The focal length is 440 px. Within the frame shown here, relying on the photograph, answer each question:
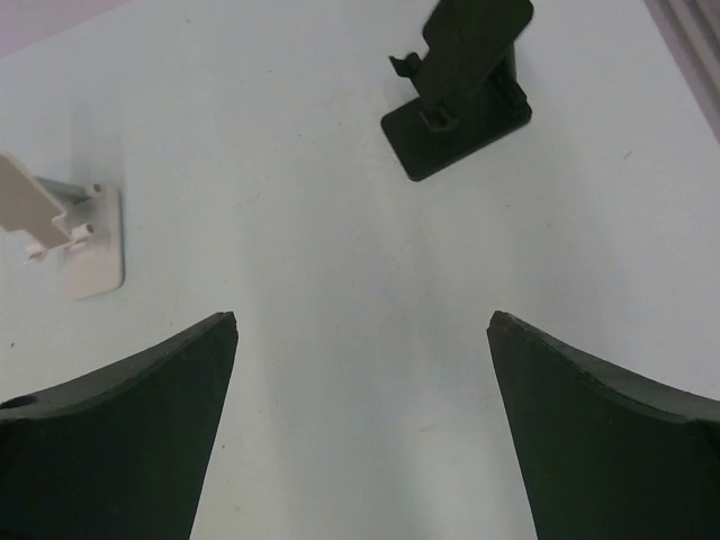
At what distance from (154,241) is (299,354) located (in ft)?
0.627

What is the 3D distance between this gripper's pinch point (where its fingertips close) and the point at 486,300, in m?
0.212

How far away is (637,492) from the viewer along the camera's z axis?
69mm

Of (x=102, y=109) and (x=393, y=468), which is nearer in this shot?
(x=393, y=468)

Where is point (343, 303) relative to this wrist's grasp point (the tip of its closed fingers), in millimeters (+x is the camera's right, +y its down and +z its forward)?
(-17, 8, 218)

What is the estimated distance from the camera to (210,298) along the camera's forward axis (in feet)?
1.307

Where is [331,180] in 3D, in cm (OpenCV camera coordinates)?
(-3.1, -8.3, 39.7)

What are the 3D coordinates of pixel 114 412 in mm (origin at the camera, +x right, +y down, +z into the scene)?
(-45, 25, 79)

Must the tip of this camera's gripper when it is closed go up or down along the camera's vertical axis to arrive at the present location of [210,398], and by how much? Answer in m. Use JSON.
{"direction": "down", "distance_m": 0.019}

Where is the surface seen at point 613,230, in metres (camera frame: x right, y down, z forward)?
(0.188, -0.032, 0.330)

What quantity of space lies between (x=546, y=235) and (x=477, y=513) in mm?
210

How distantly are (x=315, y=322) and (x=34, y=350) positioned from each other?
0.296 meters

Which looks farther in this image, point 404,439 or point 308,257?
point 308,257

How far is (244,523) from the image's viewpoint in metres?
0.344

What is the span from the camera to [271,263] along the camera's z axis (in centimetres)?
39.1

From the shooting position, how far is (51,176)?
481mm

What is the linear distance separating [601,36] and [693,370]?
278 mm

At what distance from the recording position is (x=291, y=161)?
41.2 centimetres

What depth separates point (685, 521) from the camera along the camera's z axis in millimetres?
63

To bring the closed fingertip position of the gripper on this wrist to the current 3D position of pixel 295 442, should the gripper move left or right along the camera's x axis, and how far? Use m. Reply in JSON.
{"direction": "left", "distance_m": 0.054}

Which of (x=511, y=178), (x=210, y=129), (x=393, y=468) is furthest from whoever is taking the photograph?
(x=210, y=129)

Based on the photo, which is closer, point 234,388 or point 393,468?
point 393,468

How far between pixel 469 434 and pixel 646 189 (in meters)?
0.228

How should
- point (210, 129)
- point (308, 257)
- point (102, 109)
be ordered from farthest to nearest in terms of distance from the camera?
point (102, 109) > point (210, 129) > point (308, 257)

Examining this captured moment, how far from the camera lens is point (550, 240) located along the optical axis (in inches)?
13.34

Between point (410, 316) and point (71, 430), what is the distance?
29.5 centimetres

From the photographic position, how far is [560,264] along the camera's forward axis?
333mm
